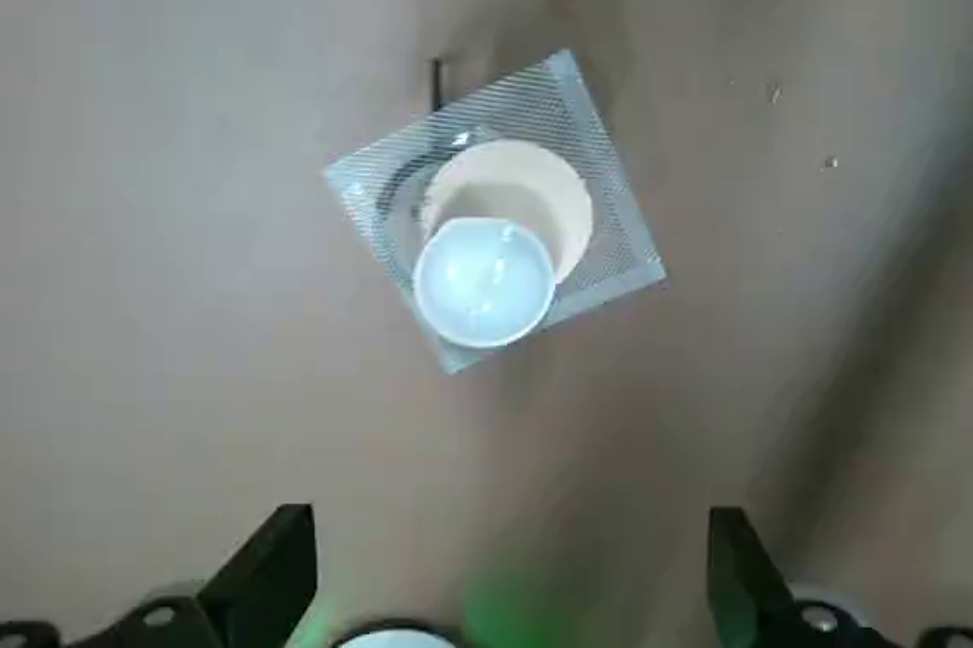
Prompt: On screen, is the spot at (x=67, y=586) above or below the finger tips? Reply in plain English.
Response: In the frame, the spot at (x=67, y=586) is below the finger tips.

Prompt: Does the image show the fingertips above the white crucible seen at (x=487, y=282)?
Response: No.

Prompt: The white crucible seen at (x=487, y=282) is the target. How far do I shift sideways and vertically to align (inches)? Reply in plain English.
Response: Adjust 1.0 in to the left and 1.5 in up.

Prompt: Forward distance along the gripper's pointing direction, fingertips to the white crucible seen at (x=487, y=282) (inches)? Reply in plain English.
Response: Looks like 6.6 in.

